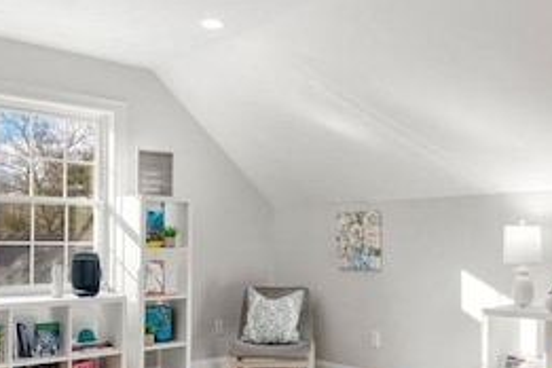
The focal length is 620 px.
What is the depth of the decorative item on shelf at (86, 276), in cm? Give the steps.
Edges: (86, 250), (86, 296)
True span: about 31.2 cm
Apparent span = 296 - 250 = 46 px
Depth = focal length * true span / apparent span = 620 * 31.2 / 46 = 420.5 cm
